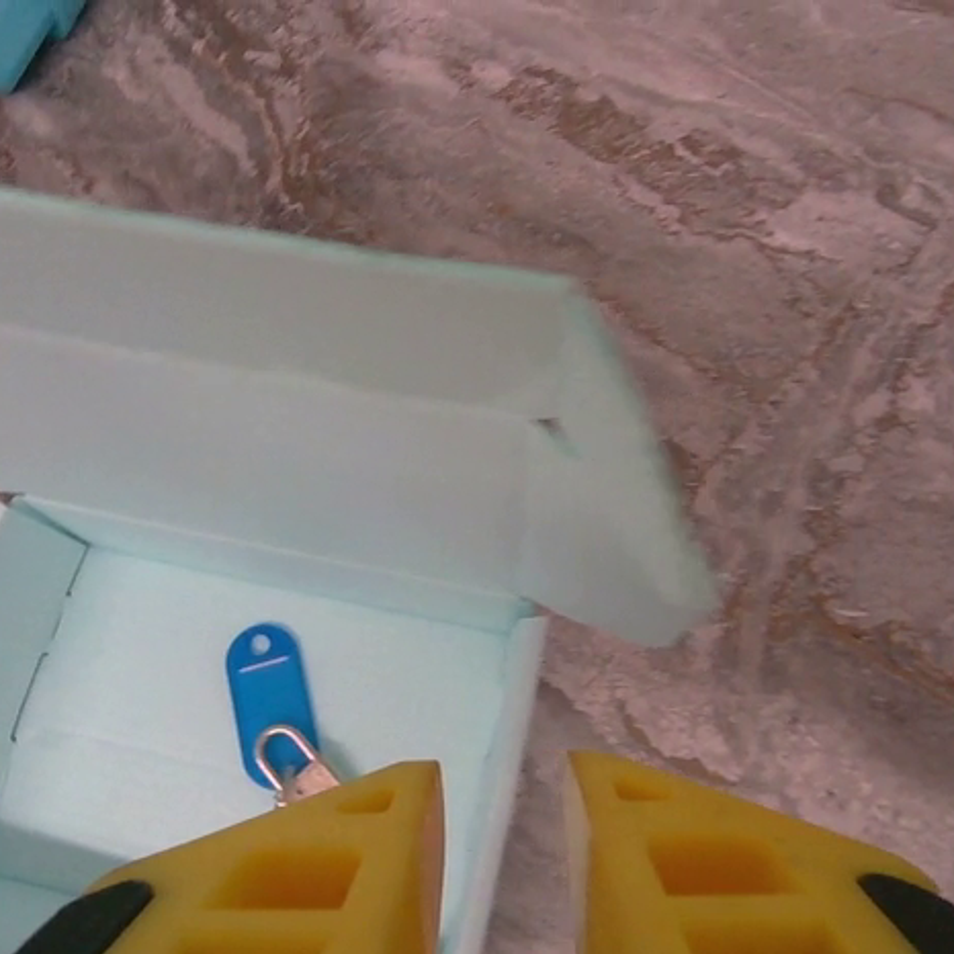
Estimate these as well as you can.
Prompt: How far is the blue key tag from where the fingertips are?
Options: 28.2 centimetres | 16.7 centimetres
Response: 16.7 centimetres

